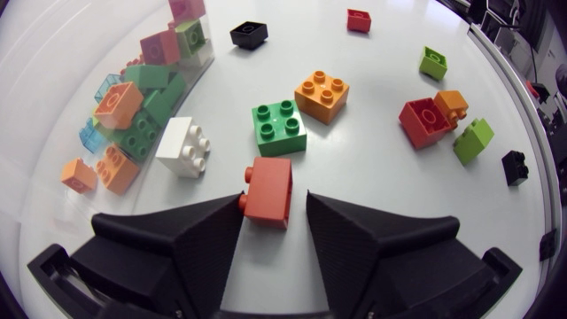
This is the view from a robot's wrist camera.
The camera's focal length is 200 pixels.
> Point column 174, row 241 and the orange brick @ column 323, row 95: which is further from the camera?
The orange brick @ column 323, row 95 is deeper.
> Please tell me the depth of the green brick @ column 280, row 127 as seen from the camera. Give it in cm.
Depth: 12.8 cm.
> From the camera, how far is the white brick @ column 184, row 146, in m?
Close to 0.118 m.
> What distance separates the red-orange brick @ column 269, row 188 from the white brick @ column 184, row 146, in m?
~0.063 m
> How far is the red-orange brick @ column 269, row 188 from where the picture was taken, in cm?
Estimated at 9.2 cm.
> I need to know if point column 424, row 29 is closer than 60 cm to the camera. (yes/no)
Yes
